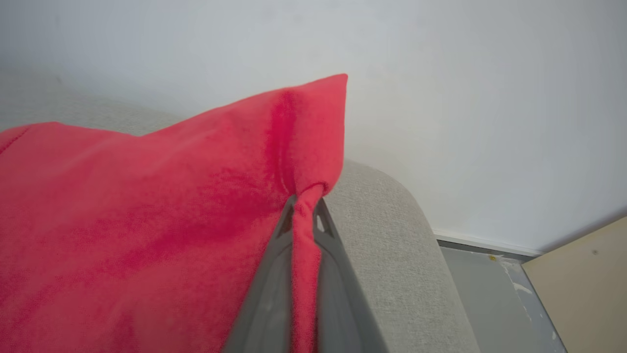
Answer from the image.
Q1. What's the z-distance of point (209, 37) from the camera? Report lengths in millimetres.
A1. About 287 millimetres

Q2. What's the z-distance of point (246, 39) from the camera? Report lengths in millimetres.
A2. About 290 millimetres

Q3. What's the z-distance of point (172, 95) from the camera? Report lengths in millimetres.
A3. About 336 millimetres

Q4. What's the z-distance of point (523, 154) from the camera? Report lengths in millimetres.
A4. About 433 millimetres

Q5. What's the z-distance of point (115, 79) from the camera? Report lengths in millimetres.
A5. About 317 millimetres

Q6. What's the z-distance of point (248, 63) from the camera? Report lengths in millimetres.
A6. About 309 millimetres

